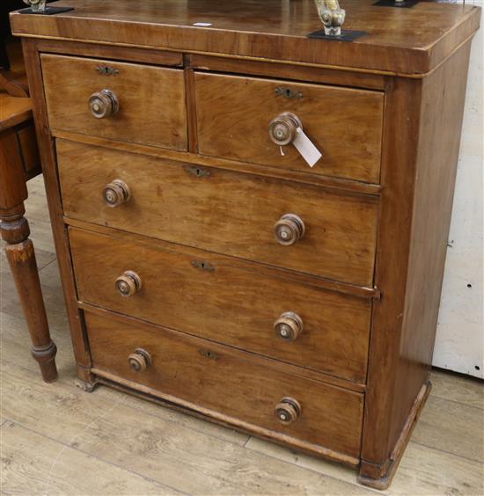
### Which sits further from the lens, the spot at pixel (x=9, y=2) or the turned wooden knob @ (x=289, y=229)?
The spot at pixel (x=9, y=2).

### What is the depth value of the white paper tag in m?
Approximately 2.07 m.

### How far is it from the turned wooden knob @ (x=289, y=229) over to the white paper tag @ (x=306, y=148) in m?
Approximately 0.17 m.

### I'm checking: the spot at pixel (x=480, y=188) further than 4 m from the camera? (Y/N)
N.

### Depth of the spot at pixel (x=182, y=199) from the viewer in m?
Approximately 2.28 m.

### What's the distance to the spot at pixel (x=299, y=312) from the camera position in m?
Approximately 2.26 m.

